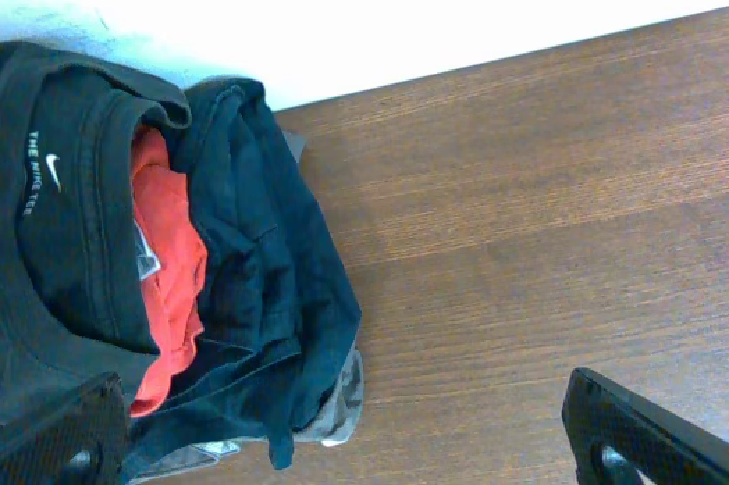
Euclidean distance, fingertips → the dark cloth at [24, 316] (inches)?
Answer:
The fingertips are 7.7 inches from the dark cloth at [24, 316].
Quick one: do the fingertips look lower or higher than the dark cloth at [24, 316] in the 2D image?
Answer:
The fingertips are lower in the 2D image.
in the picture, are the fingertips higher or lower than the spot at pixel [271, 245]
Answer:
In the picture, the fingertips appear lower than the spot at pixel [271, 245].
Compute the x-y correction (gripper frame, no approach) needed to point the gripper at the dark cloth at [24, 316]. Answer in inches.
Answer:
The alignment correction needed for the dark cloth at [24, 316] in the gripper's own frame is 6.1 inches to the left and 2.3 inches down.
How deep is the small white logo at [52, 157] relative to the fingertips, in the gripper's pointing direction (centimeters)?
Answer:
14.7 centimeters more.
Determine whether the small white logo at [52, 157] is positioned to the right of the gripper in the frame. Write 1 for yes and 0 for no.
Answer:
0
